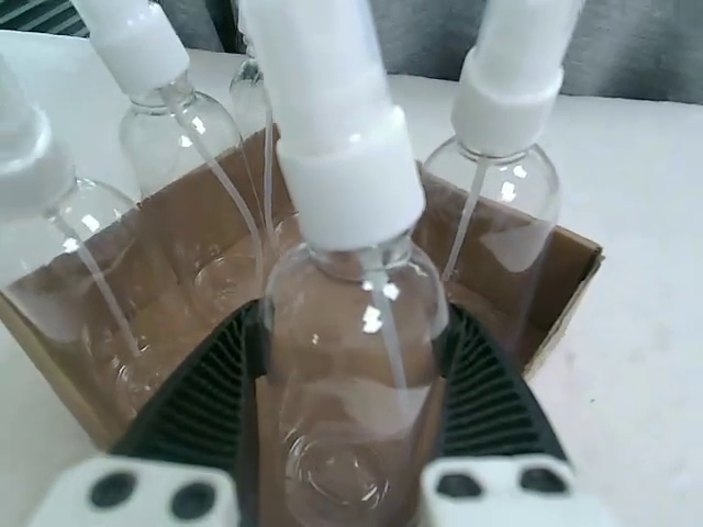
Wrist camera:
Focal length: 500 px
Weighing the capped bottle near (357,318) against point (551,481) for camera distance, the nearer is point (551,481).
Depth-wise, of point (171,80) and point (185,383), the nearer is point (185,383).
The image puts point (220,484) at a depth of 7.4 cm.
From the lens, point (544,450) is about 8.2 cm away.
